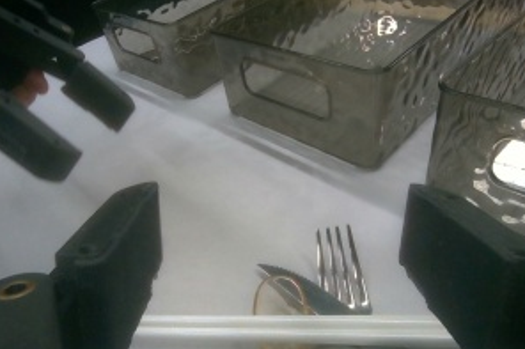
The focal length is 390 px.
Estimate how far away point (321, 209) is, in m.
0.25
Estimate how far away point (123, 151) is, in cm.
33.6
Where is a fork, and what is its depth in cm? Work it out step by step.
Location: (341, 282)
Edge pixels: (319, 278), (358, 267)
Size in the image = √((358 - 319)² + (278 - 267)²) = 41 px
Actual size ≈ 2.3 cm
Distance = focal length × actual size / size in the image = 390 × 2.3 / 41 = 21.9 cm
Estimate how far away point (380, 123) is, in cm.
24.2
